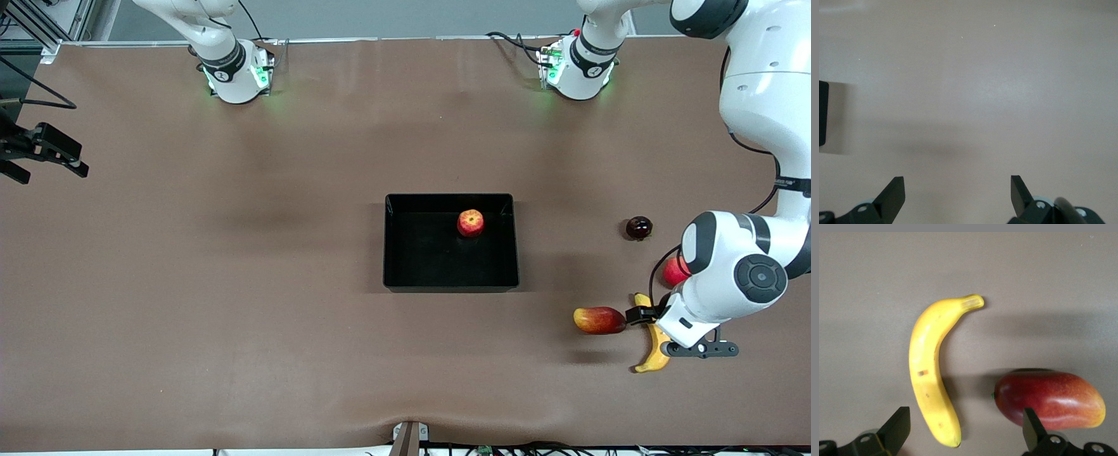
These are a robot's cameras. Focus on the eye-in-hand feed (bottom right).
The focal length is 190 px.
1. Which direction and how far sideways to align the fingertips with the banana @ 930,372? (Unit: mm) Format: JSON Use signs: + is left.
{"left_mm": 46}
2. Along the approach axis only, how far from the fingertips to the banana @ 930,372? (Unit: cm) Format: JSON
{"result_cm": 6.1}
